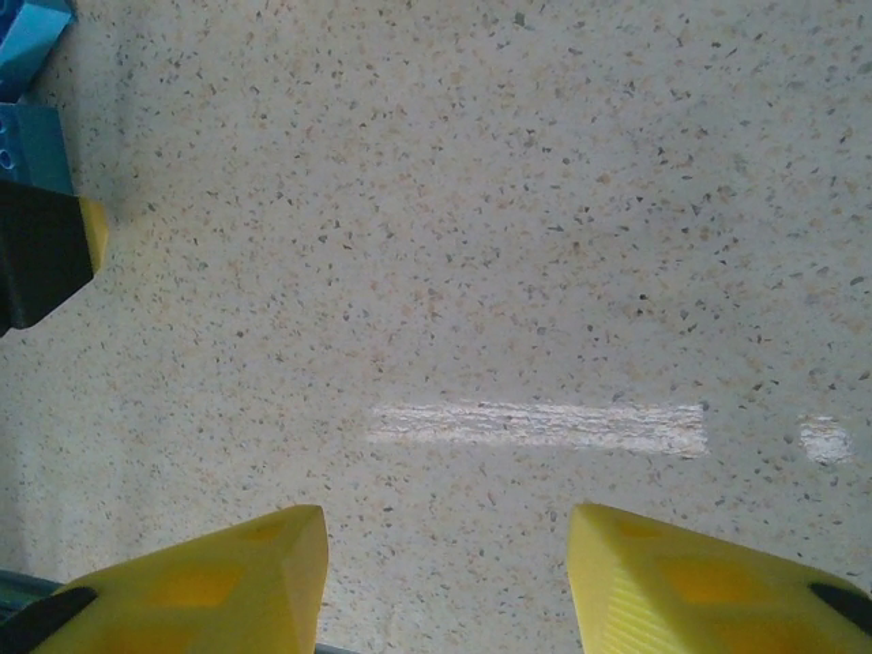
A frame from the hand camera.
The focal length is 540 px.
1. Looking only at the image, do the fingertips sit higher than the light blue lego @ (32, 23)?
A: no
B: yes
A
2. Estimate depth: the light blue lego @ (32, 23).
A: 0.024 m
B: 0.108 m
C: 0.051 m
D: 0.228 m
D
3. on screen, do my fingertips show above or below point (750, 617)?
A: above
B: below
A
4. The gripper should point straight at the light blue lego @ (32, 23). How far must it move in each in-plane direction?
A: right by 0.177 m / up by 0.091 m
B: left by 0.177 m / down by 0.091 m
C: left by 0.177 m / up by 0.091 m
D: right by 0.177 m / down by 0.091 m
C
